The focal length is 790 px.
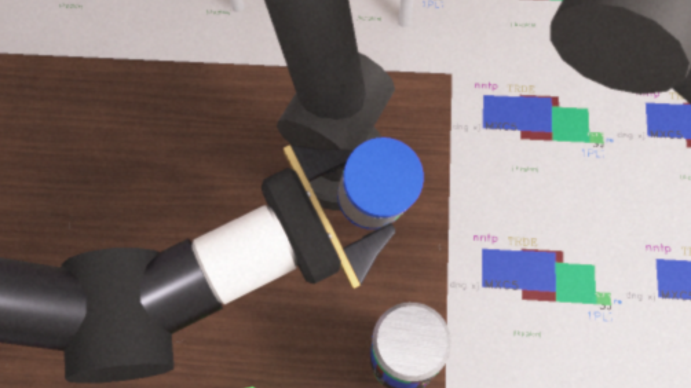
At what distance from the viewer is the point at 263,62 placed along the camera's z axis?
5.768ft

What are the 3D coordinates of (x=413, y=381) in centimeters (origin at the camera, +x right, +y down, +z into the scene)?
(5.6, 15.6, 66.2)

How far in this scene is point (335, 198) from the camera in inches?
31.51

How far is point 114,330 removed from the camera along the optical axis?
1.741 ft

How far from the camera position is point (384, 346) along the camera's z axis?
66.5 cm

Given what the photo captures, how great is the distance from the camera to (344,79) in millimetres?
615

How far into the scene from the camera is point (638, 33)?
0.407 meters

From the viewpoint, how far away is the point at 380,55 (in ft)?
5.772

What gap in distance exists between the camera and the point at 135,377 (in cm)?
58.5
